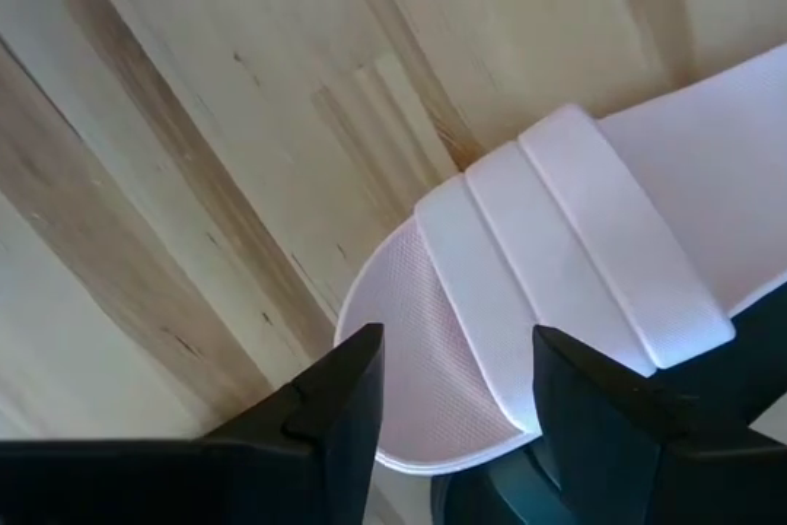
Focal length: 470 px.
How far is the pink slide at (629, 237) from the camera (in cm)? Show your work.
Actual size ≈ 8.8 cm
Edge pixels: (564, 107), (689, 357)
Apparent size = √((689 − 564)² + (357 − 107)²) = 280 px
Distance from the camera = focal length × actual size / apparent size = 470 × 8.8 / 280 = 14.8 cm
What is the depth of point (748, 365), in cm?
20.5
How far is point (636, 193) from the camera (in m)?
0.140
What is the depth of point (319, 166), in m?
0.209
